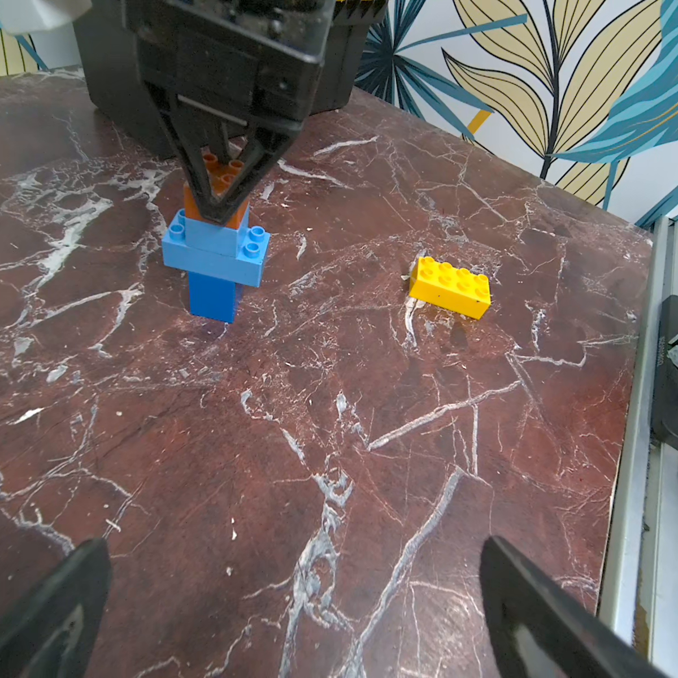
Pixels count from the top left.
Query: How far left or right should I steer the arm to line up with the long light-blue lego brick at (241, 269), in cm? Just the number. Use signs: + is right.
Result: -3.2
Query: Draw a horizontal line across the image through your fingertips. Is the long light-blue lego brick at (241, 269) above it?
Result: yes
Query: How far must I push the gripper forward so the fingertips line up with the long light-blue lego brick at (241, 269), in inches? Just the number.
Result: 6.7
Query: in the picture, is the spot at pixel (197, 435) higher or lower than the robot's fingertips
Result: higher
